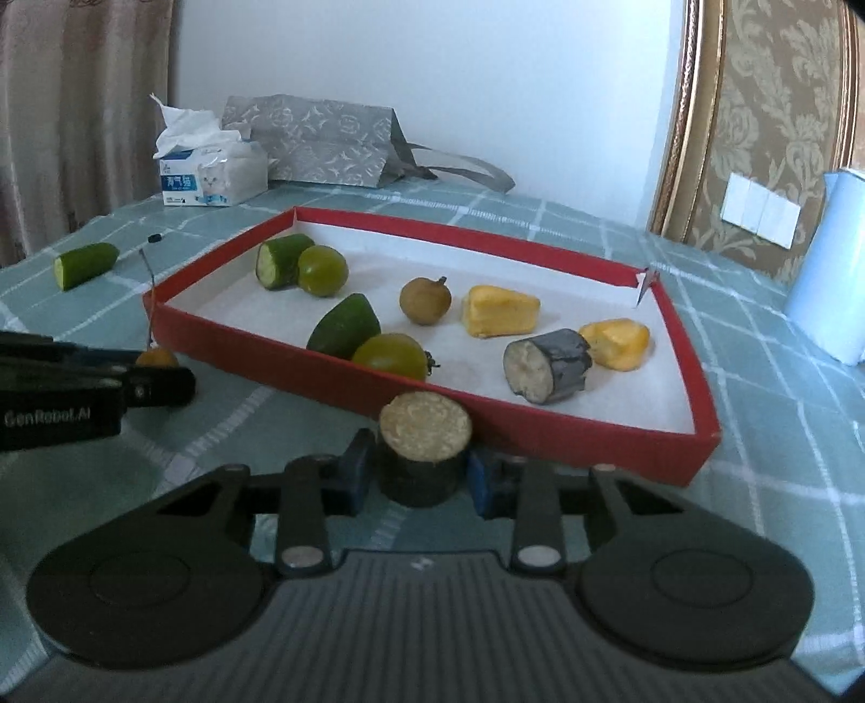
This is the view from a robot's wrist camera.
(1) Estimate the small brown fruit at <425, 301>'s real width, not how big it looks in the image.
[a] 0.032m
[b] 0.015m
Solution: a
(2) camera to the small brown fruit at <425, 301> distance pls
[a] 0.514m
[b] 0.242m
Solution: b
